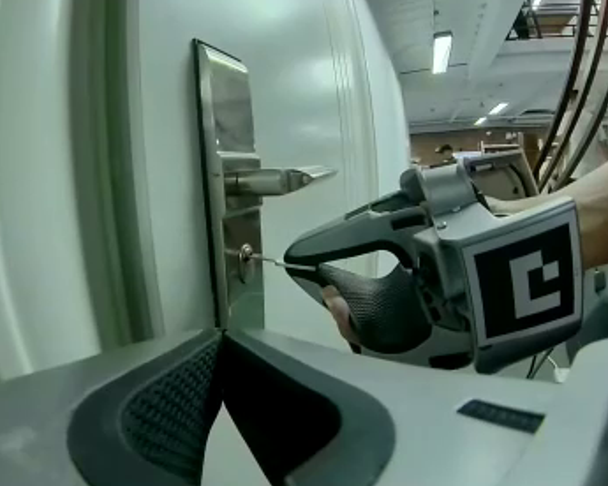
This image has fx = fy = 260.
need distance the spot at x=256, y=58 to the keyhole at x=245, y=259 225 millimetres
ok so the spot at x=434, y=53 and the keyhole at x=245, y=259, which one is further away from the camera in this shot The spot at x=434, y=53
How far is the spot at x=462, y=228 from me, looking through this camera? 144 millimetres
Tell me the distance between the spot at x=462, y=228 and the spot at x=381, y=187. 1052 millimetres
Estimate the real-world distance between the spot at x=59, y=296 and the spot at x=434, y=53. 3370 millimetres
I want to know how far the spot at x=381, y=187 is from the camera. 1144 millimetres
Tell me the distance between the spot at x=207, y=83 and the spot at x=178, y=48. 36 millimetres
